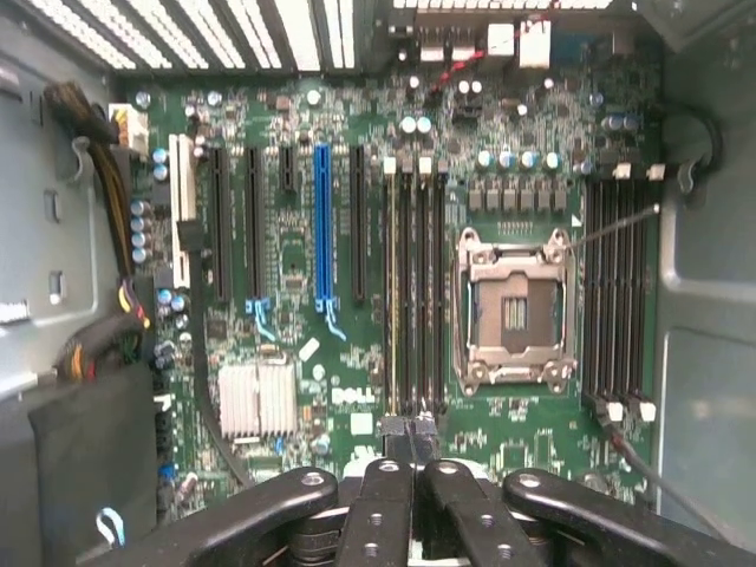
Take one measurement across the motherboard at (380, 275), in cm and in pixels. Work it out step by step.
Physical size ≈ 31.2 cm
Opposite edges: (153, 284), (656, 266)
Size in the image = sqrt((656 - 153)^2 + (284 - 266)^2) = 503 px
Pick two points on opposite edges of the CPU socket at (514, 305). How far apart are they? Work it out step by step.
Physical size ≈ 8.6 cm
Opposite edges: (514, 245), (514, 383)
Size in the image = 383 - 245 = 138 px
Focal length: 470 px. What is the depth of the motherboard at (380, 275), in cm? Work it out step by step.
Depth = focal length * physical size / size in the image = 470 * 31.2 / 503 = 29.2 cm
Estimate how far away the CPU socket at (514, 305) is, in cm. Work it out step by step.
Depth = focal length * physical size / size in the image = 470 * 8.6 / 138 = 29.3 cm
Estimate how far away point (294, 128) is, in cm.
28.0
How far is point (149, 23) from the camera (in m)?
0.213
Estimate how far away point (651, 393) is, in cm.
29.7
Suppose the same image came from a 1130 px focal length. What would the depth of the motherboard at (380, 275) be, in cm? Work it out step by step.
Depth = focal length * physical size / size in the image = 1130 * 31.2 / 503 = 70.1 cm
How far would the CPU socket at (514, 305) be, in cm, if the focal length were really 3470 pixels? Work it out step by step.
Depth = focal length * physical size / size in the image = 3470 * 8.6 / 138 = 216.2 cm
